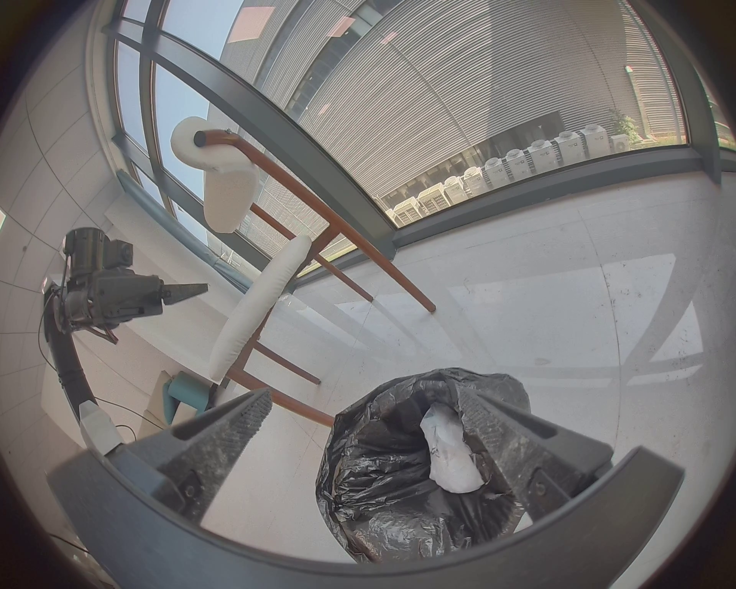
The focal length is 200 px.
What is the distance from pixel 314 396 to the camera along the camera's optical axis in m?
0.761

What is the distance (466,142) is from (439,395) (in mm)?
774

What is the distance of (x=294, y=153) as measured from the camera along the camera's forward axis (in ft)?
2.226

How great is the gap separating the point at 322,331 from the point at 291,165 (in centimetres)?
81.3

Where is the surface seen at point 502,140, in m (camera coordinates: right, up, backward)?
(0.454, 0.514, -0.474)

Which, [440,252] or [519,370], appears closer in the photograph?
[519,370]

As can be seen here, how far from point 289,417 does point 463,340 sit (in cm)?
81.8

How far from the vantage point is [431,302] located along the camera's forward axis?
23.26 inches

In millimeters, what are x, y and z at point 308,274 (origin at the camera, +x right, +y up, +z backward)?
(-556, 195, -1846)

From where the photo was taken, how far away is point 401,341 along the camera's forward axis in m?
0.629

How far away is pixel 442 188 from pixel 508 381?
2.564 ft

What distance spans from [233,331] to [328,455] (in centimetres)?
25.4

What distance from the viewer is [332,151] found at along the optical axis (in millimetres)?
775

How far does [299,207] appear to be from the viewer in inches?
43.40

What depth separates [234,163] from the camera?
27.7 cm

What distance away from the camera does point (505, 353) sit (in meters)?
0.378

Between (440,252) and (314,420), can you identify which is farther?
(440,252)

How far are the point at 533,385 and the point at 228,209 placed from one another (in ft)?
2.846

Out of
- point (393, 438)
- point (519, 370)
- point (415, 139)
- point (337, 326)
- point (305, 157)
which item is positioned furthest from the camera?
point (337, 326)

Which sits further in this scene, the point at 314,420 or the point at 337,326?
the point at 337,326

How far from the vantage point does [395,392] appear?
24.6 cm

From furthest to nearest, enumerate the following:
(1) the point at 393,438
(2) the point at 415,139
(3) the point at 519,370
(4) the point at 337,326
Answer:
(4) the point at 337,326 > (2) the point at 415,139 > (3) the point at 519,370 > (1) the point at 393,438

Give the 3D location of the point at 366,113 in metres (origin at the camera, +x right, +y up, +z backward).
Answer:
(0.001, 0.679, -0.583)
